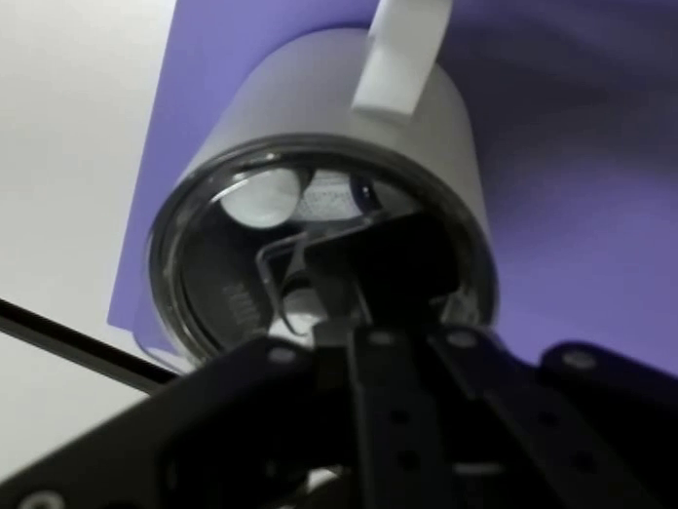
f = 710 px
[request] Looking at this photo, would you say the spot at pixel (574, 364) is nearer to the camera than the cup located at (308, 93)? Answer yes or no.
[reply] Yes
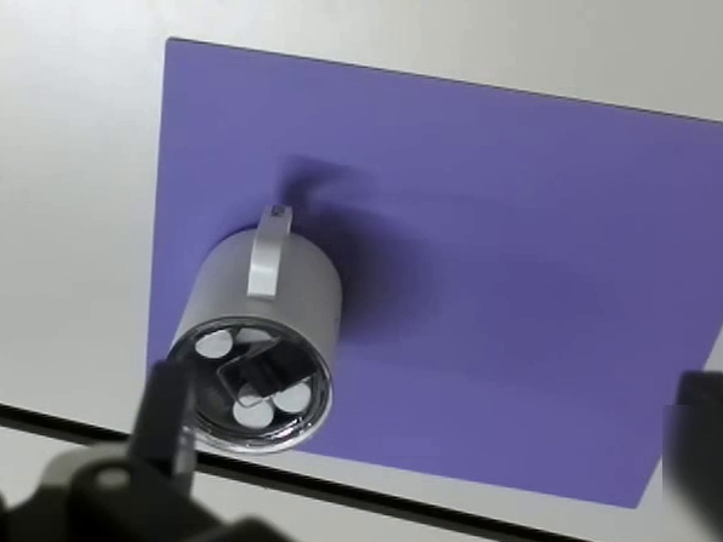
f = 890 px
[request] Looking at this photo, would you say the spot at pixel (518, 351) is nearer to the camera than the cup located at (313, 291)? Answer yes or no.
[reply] No
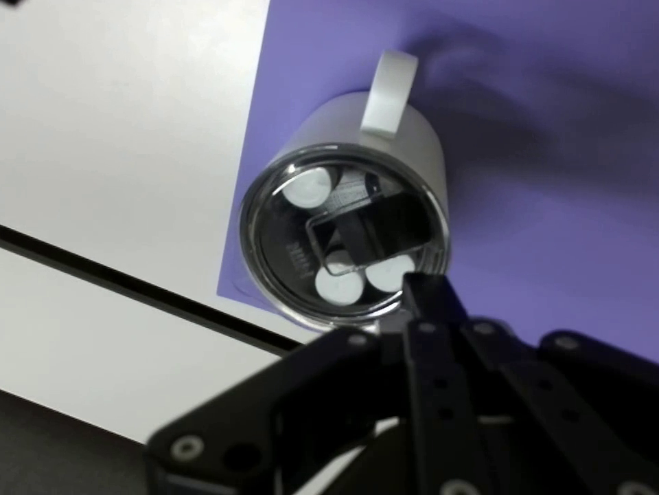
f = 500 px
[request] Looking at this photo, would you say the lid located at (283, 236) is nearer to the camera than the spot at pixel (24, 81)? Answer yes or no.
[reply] Yes
